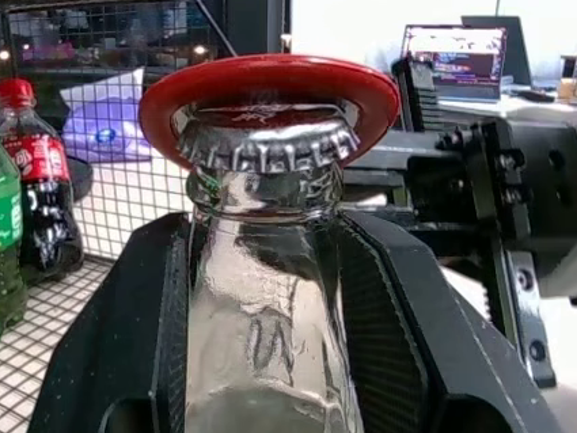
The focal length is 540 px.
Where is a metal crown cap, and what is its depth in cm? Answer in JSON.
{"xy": [262, 137], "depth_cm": 8.0}
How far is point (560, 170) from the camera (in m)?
0.158
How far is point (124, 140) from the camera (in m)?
0.721
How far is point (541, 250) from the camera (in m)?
0.160
